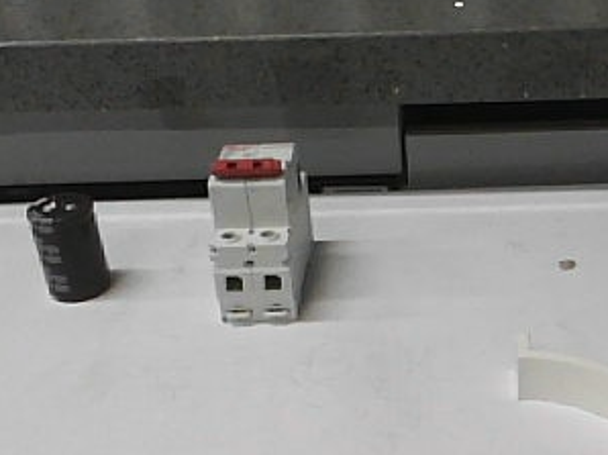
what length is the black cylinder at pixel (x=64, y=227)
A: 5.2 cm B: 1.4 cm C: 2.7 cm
A
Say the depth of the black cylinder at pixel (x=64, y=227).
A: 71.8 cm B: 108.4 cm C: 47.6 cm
C
